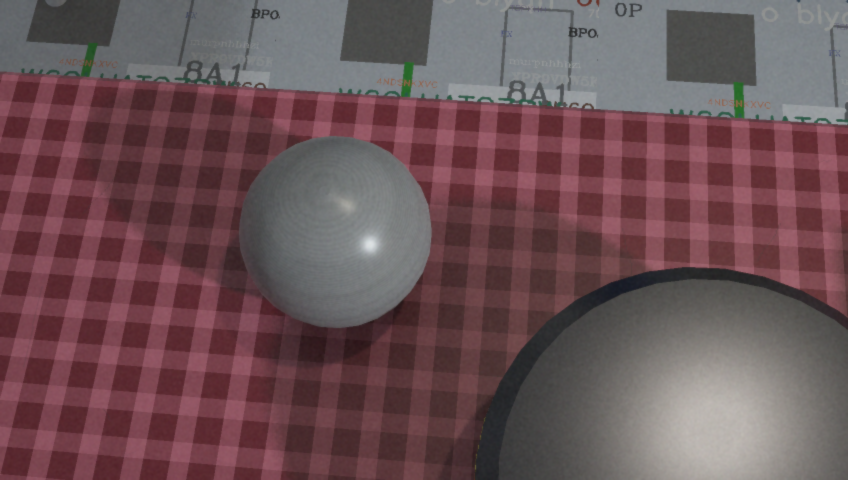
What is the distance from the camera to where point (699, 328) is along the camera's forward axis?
191mm

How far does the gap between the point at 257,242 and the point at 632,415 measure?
78 millimetres

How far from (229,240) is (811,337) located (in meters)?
0.126

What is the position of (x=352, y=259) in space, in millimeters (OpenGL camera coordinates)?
(-14, -4, -199)

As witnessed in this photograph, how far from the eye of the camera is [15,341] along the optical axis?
231 mm

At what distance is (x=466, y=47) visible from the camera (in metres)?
1.243

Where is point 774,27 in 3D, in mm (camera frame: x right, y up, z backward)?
(417, 253, -1240)

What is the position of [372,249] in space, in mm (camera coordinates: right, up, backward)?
(-10, -2, -200)

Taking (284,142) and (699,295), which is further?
(284,142)

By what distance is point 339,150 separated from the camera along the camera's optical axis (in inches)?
8.09

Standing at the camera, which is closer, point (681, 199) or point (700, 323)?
point (700, 323)

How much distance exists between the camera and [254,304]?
0.233m

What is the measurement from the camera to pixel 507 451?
0.184 m

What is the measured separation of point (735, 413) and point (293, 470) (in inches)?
3.57

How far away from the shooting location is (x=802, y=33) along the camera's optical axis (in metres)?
1.236

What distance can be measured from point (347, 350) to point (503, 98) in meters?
1.011

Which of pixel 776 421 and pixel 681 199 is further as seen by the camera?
pixel 681 199

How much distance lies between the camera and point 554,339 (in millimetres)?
191

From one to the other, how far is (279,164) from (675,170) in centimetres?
9.4

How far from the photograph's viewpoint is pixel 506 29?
1251mm
